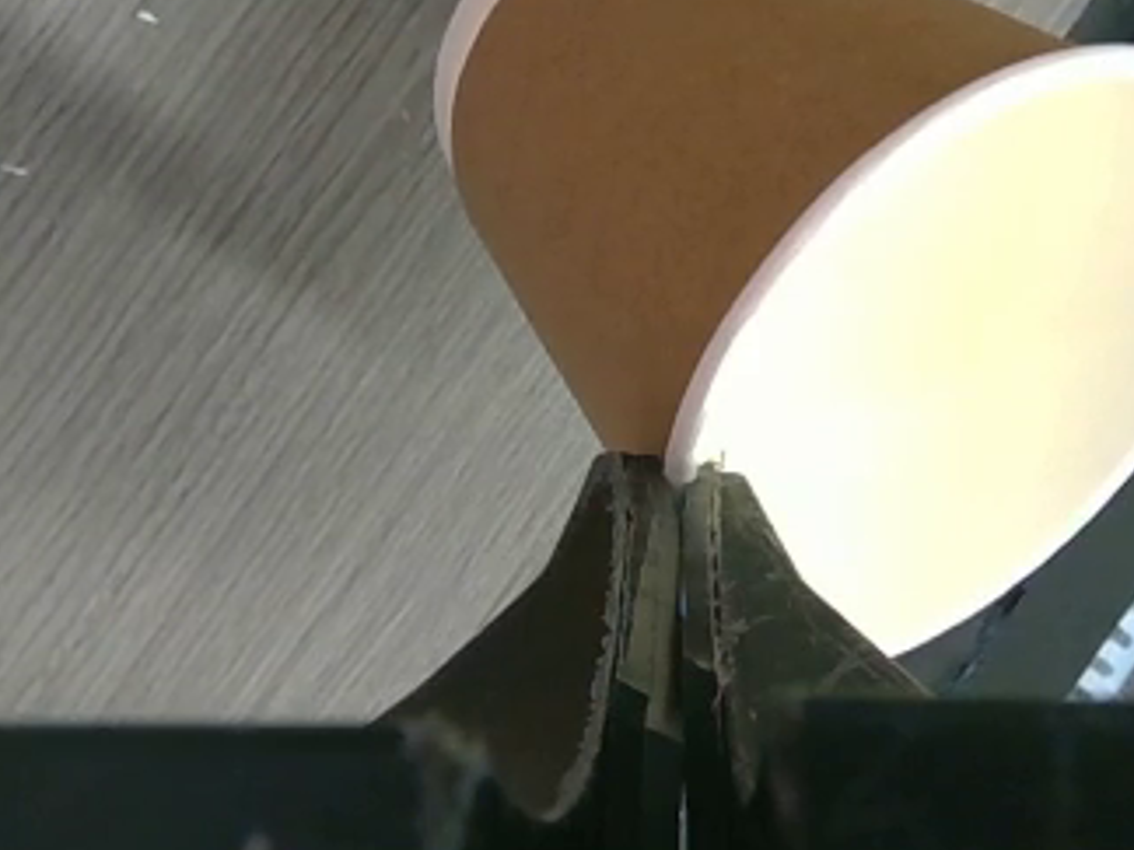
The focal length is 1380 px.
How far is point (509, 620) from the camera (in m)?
0.097
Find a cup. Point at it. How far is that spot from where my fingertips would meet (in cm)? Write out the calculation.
Where the fingertips would meet: pixel (675, 490), depth ≈ 14.9 cm
Cup: pixel (971, 348), depth ≈ 19.2 cm
Ahead = object depth - fingertip depth = 19.2 - 14.9 = 4.3 cm
Right of the fingertips ≈ 4.0 cm
Down from the fingertips ≈ -1.5 cm
Straight-line distance = sqrt(ahead^2 + right^2 + down^2) = sqrt(4.3^2 + 4.0^2 + (-1.5)^2) = 6.1 cm
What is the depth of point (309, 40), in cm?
25.3
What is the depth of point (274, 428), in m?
0.270
